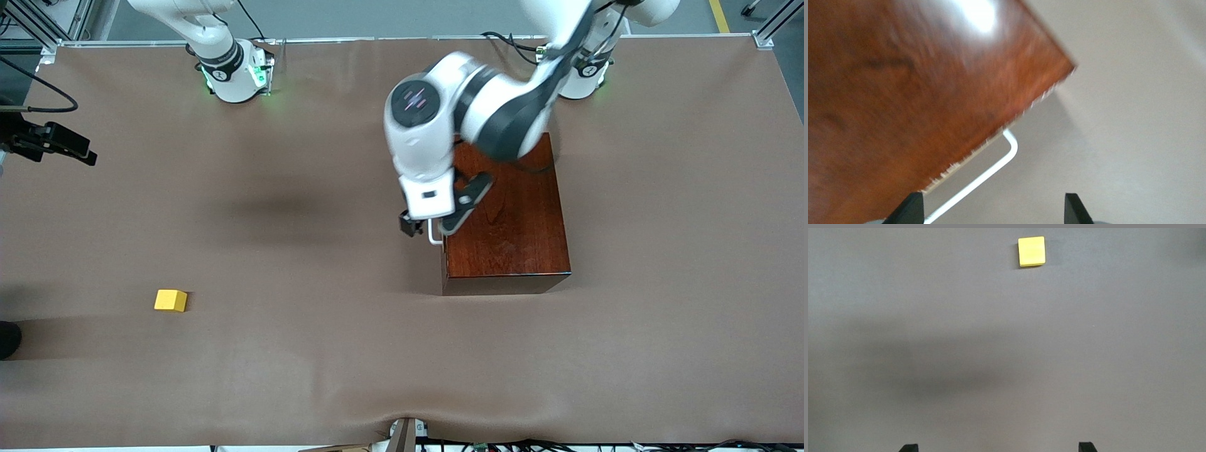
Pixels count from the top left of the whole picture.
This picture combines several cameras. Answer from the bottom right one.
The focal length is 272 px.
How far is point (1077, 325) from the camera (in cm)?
58.9
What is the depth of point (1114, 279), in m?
0.567
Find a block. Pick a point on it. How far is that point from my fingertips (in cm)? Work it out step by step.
Where the fingertips would meet: pixel (999, 448), depth ~ 16.4 cm
Block: pixel (1032, 251), depth ~ 51.1 cm
Ahead = object depth - fingertip depth = 51.1 - 16.4 = 34.7 cm
Right of the fingertips ~ 3.9 cm
Down from the fingertips ~ -24.4 cm
Straight-line distance = sqrt(ahead**2 + right**2 + down**2) = sqrt(34.7**2 + 3.9**2 + (-24.4)**2) = 42.6 cm
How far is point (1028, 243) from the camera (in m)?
0.508
